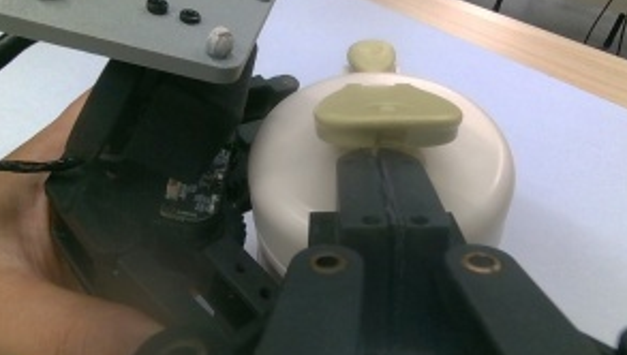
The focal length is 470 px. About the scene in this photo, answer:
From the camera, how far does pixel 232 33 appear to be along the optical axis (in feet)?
0.312

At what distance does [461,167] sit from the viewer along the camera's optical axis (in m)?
0.108

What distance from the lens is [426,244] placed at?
75 mm

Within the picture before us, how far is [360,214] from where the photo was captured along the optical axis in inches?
3.07

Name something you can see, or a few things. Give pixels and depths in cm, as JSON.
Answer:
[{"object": "small yellow knob", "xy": [371, 54], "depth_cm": 17.0}, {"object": "pale yellow handle", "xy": [390, 114], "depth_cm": 9.6}]

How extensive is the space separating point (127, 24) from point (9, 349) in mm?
85

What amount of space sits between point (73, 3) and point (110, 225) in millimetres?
53

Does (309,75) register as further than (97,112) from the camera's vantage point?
Yes

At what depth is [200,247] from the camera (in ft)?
0.412

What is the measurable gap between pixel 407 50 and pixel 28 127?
11.20 inches

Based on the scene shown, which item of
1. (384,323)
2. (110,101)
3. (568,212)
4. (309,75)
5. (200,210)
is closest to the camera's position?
(384,323)

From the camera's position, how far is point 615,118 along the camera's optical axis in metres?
0.306

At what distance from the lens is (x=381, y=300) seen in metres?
0.078

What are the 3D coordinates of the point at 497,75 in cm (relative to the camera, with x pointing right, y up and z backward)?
(14.0, 7.7, -34.4)

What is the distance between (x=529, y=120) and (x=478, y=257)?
0.272 meters

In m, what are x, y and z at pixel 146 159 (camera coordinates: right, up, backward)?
(-0.039, 0.004, -0.110)

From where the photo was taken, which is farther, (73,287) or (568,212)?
(568,212)

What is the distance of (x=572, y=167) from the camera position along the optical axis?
27.7cm
